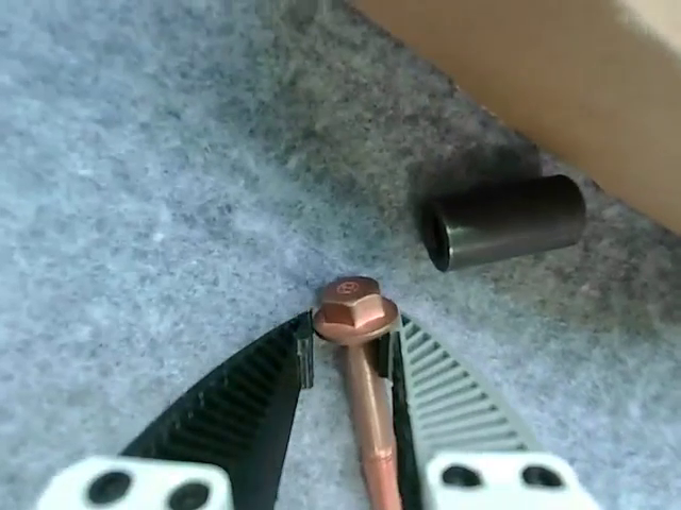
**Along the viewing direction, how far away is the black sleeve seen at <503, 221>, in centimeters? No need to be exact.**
11 cm

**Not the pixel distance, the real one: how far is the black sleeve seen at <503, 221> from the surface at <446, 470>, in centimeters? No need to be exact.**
5 cm

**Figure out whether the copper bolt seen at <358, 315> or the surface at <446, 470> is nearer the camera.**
the surface at <446, 470>

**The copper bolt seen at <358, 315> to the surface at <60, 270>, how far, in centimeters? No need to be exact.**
7 cm

